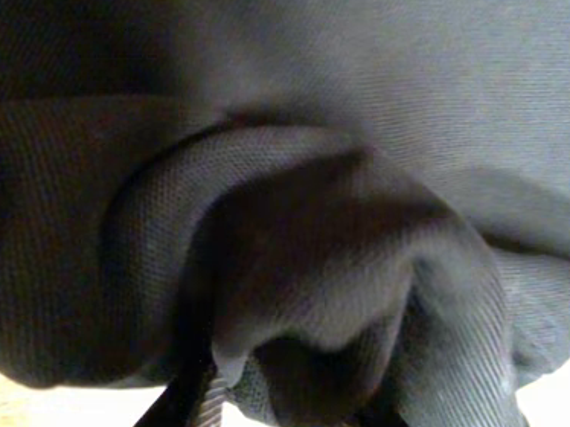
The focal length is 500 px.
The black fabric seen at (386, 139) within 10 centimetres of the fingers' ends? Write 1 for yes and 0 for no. 1
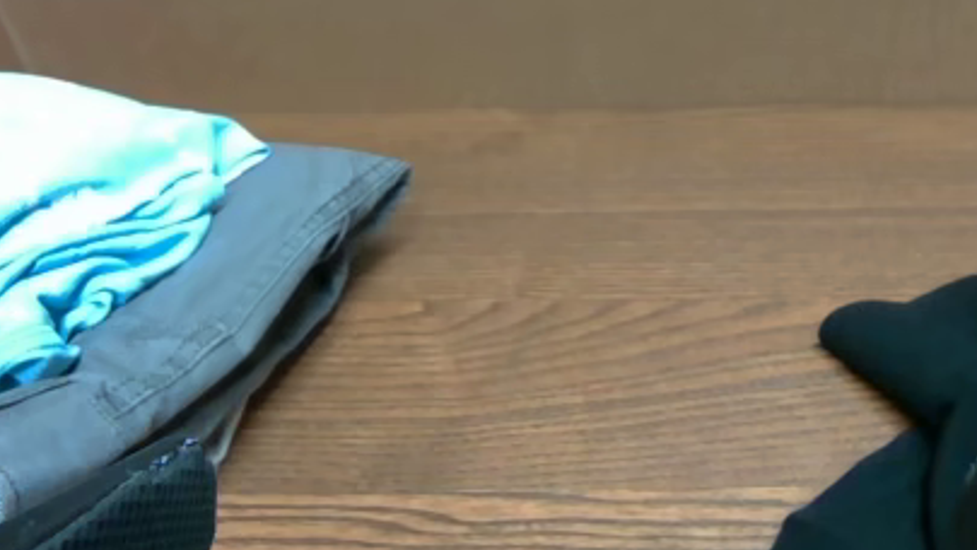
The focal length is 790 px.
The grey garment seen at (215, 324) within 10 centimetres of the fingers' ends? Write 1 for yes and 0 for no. 0
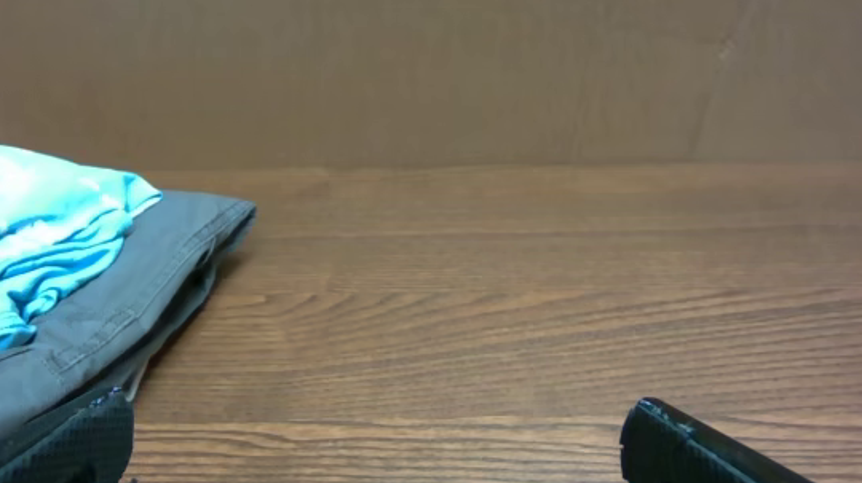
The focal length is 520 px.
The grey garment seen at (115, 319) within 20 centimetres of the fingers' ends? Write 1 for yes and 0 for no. 0
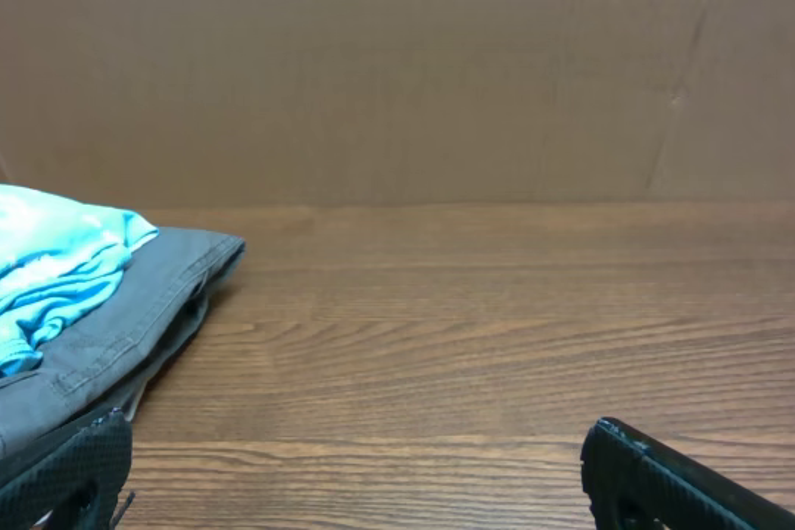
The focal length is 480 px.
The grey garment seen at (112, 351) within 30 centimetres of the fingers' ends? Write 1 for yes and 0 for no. 1
